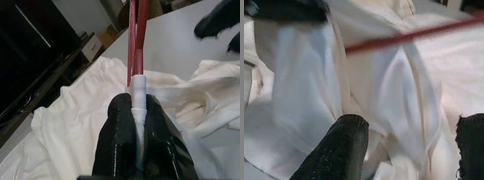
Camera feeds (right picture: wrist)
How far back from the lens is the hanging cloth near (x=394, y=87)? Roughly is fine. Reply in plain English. Relative to the camera, the hanging cloth near (x=394, y=87) sits at a depth of 21 centimeters.
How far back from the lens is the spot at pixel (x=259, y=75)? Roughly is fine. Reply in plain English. Relative to the camera, the spot at pixel (x=259, y=75) sits at a depth of 36 centimeters.
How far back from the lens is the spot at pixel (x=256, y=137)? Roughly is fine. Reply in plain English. Relative to the camera, the spot at pixel (x=256, y=137) sits at a depth of 26 centimeters.
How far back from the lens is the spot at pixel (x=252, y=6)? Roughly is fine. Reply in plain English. Relative to the camera, the spot at pixel (x=252, y=6) sits at a depth of 17 centimeters.
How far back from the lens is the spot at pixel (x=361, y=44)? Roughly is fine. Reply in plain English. Relative to the camera, the spot at pixel (x=361, y=44) sits at a depth of 21 centimeters.
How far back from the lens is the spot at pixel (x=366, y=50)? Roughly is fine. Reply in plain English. Relative to the camera, the spot at pixel (x=366, y=50) sits at a depth of 21 centimeters.
